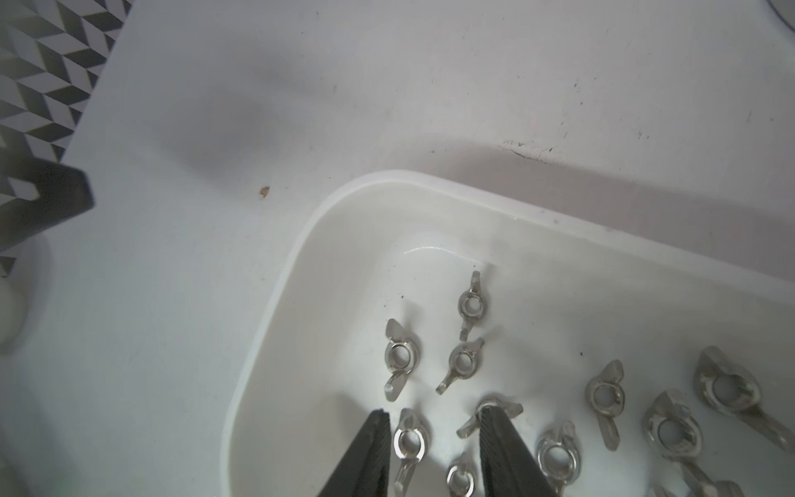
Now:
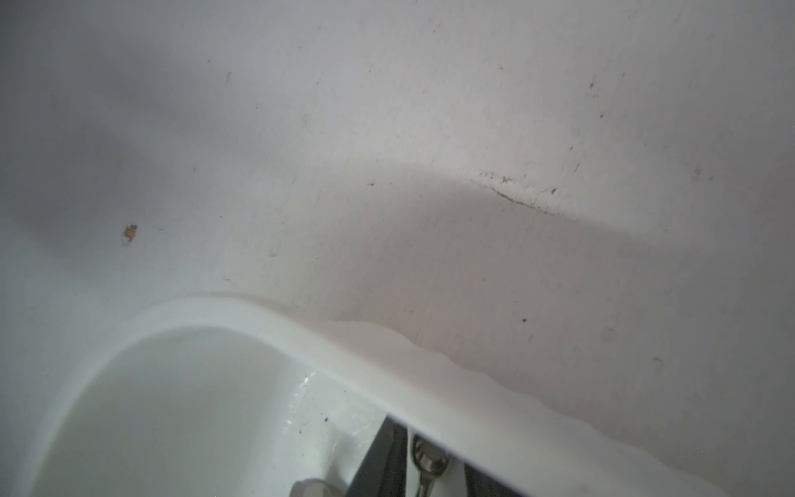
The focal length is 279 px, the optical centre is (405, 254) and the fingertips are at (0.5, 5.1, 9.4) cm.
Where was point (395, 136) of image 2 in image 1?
[449, 120]
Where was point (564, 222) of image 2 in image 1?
[557, 167]
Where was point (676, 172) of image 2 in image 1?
[627, 135]
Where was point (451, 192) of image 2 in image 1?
[485, 153]
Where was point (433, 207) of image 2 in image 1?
[474, 163]
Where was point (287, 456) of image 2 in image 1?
[376, 322]
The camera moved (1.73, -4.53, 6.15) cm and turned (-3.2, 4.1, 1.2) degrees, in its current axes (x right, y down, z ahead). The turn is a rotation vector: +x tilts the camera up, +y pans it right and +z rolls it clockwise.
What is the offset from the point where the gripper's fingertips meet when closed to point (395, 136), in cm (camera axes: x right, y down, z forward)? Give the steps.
Same point in image 1: (449, 120)
Lens distortion: small, but non-square pixels can throw off triangulation
Depth ≈ 11.7 cm
Right of the camera ≈ -0.4 cm
Down from the camera ≈ -4.6 cm
Offset = (right, down, depth) − fingertips = (-0.4, -4.6, 11.7) − (0.5, 5.1, 9.4) = (-0.9, -9.7, 2.3) cm
Would closing now pinch that exact spot? no
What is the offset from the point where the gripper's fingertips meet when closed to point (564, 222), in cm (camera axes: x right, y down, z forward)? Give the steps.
Same point in image 1: (557, 167)
Lens distortion: small, but non-square pixels can throw off triangulation
Depth ≈ 9.8 cm
Right of the camera = (x − centre x) × depth / focal length = (564 − 405) × 9.8 / 279 = 5.6 cm
Down from the camera = (y − centre y) × depth / focal length = (222 − 254) × 9.8 / 279 = -1.1 cm
Offset = (right, down, depth) − fingertips = (5.6, -1.1, 9.8) − (0.5, 5.1, 9.4) = (5.1, -6.2, 0.4) cm
Would closing now pinch that exact spot? no
